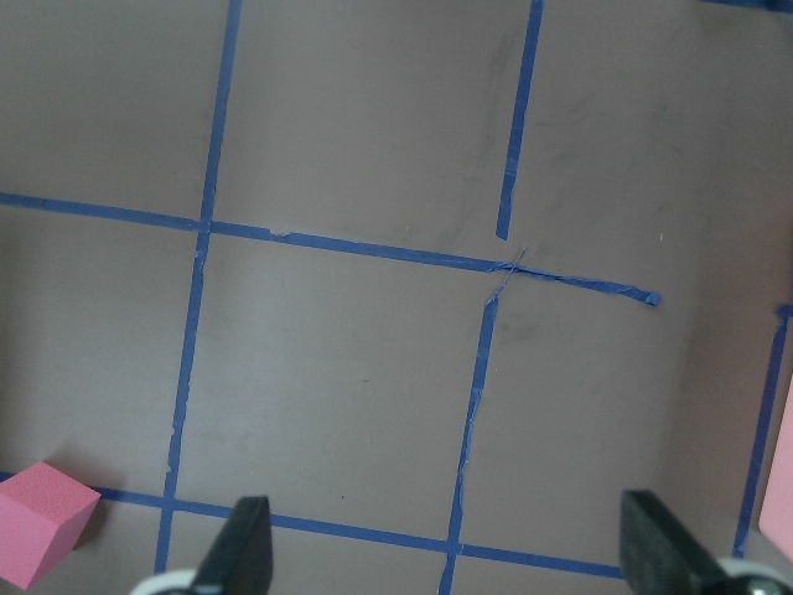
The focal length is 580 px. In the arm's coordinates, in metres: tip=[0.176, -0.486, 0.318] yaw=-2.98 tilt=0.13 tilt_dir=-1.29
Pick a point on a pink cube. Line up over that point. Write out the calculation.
Pink cube: at (45, 507)
Spot straight below the gripper: (424, 378)
Error right in the picture ≈ -0.293 m
Error up in the picture ≈ -0.089 m
Picture right, in the arm's axes = (cos(yaw), sin(yaw)) = (cos(-2.98), sin(-2.98)) = (-0.987, -0.161)
Picture up, in the arm's axes = (-sin(yaw), cos(yaw)) = (0.161, -0.987)
Move = error right × picture right + error up × picture up = -0.293 × (-0.987, -0.161) + (-0.089) × (0.161, -0.987) = (0.275, 0.135) m
Goal = tip + move = (0.176, -0.486) + (0.275, 0.135) = (0.451, -0.351) m
Distance to move = √(0.275² + 0.135²) = 0.306 m
Already lined up (within 0.02 m)? 0.306 ≥ 0.02, so no
